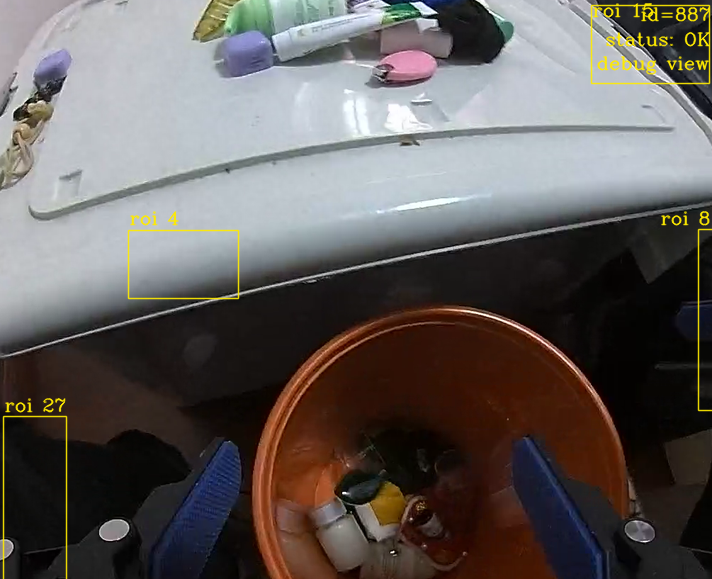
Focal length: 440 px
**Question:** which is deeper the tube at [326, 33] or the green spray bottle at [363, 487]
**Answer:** The green spray bottle.

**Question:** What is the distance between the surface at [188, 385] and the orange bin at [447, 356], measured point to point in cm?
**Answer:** Roughly 29.7 cm.

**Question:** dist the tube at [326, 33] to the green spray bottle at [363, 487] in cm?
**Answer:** Roughly 41.2 cm.

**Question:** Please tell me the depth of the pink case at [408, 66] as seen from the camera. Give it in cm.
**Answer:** Roughly 27.0 cm.

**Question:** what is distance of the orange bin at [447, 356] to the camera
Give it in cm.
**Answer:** Roughly 32.5 cm.

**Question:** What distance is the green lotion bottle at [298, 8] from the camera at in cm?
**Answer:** Roughly 27.1 cm.

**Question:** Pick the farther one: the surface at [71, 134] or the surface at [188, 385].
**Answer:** The surface at [188, 385].

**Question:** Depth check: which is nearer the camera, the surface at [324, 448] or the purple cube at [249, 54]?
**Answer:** The purple cube at [249, 54].

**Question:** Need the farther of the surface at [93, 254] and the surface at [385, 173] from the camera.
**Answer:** The surface at [385, 173].

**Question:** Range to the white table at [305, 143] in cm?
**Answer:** Roughly 23.8 cm.

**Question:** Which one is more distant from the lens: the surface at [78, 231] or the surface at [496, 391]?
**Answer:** The surface at [496, 391].

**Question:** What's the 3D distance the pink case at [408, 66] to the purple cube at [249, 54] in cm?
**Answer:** Roughly 10.9 cm.

